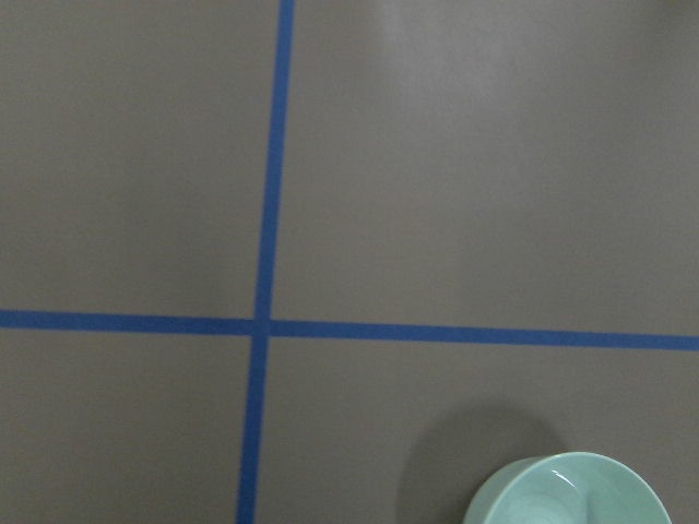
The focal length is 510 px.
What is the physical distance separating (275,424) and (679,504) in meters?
0.267

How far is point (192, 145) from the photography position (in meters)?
0.308

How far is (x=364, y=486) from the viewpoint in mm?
291

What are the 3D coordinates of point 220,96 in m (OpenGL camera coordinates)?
(-0.081, 0.105, -0.317)

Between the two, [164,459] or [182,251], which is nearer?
[164,459]

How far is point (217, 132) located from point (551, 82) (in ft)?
0.780

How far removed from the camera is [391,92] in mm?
341

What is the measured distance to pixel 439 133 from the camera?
0.341m

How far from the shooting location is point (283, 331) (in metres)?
0.298

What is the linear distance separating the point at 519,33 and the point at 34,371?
0.381 metres

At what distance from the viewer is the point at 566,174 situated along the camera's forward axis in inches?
13.95

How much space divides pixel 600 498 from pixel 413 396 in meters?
0.128

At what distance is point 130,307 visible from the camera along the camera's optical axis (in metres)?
0.284

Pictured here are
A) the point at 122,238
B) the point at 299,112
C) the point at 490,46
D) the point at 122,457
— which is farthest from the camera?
the point at 490,46

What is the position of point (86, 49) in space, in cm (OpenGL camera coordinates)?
(-16.0, 13.1, -30.7)

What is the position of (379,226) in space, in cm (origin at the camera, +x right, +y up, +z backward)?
(1.9, 2.4, -32.1)

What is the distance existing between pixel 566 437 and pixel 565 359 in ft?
0.158

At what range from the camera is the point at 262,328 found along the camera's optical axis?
0.971 ft

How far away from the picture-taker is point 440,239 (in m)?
0.328

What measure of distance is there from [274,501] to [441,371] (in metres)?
0.122

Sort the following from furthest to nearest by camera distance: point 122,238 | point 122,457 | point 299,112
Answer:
point 299,112 > point 122,238 > point 122,457

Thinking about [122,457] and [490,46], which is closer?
[122,457]
